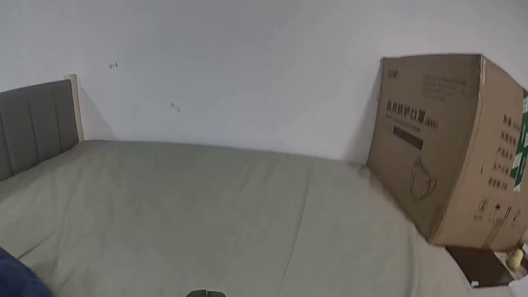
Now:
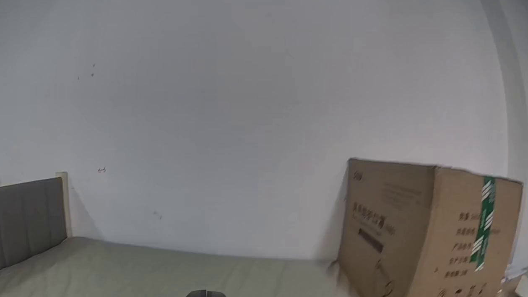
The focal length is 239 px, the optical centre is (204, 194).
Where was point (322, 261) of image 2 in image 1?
[352, 163]
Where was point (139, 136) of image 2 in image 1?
[153, 26]
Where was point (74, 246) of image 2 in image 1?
[85, 148]
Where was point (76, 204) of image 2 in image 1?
[86, 107]
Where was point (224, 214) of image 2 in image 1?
[249, 105]
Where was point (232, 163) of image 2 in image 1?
[258, 49]
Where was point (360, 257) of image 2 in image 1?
[394, 157]
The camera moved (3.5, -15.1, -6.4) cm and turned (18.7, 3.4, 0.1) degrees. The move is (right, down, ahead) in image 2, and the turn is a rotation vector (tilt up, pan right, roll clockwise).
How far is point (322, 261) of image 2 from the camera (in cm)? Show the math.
In image 1: (352, 163)
Lens distortion: too large to triangulate
Depth by eye ≈ 104.1 cm
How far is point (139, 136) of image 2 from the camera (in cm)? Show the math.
In image 1: (153, 26)
Lens distortion: too large to triangulate
Depth by eye ≈ 115.5 cm
